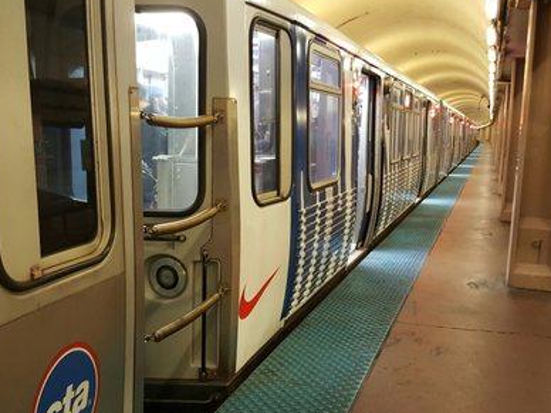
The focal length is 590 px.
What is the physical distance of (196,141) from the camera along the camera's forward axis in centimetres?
298

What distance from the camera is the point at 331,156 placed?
4.80 metres

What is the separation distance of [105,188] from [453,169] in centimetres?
2415

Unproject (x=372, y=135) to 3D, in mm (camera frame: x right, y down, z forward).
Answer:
(1069, -784, 6687)

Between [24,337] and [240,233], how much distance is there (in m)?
1.62

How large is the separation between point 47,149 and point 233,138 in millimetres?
1323

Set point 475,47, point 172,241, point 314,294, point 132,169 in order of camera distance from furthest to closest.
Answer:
point 475,47
point 314,294
point 172,241
point 132,169

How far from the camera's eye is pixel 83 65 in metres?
1.81

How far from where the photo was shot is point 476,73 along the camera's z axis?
981 inches

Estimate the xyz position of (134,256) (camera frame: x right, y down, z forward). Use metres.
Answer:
(-0.50, 0.17, 2.06)

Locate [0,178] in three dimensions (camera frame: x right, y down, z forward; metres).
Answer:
(-0.68, -0.07, 1.42)

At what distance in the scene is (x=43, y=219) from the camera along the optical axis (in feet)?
5.41

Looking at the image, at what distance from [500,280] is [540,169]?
1174 mm

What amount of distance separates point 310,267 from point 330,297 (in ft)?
2.77

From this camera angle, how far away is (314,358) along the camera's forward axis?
12.4ft

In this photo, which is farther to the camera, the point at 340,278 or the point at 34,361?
the point at 340,278

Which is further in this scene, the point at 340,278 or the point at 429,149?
the point at 429,149

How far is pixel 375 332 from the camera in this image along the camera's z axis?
4385 millimetres

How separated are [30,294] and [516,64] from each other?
35.5 ft

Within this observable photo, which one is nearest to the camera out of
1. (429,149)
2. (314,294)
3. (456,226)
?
(314,294)

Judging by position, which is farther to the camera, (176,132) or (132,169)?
(176,132)

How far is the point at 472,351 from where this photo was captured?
4.14 meters

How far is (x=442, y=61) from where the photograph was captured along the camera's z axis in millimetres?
23040
